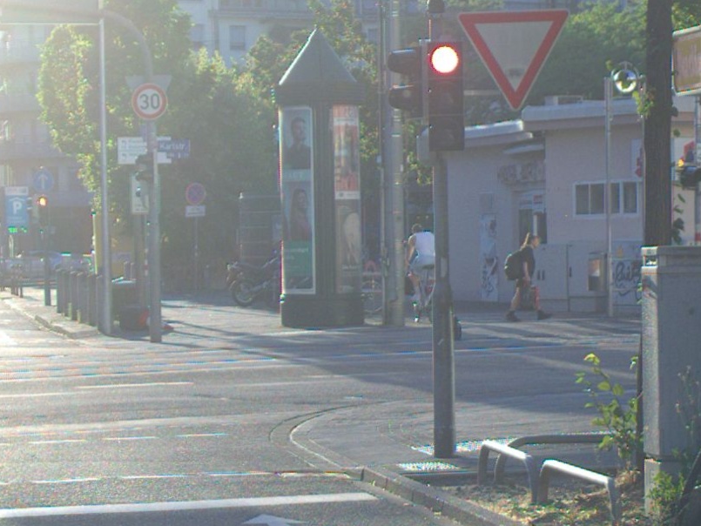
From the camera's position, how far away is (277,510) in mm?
18178

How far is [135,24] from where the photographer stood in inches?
2318

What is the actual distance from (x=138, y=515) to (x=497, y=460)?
4.47 m

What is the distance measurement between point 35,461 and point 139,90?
1503 inches

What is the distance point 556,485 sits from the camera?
1943cm

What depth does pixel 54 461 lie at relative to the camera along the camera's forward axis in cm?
2235

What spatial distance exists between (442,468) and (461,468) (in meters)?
0.16

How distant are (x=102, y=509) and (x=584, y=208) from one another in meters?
41.3

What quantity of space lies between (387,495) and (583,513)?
94.0 inches

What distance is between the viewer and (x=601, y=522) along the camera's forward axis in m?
16.4

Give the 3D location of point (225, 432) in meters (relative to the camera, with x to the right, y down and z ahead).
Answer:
(-1.07, 1.44, 25.42)

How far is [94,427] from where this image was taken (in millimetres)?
26215

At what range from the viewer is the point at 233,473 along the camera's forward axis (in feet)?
70.0

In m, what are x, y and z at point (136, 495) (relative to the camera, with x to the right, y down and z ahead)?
(-1.37, 1.48, 19.04)

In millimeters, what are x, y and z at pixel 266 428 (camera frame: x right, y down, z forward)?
(-741, 1437, 26091)

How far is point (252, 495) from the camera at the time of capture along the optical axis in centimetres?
1913

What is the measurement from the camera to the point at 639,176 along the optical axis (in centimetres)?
5723
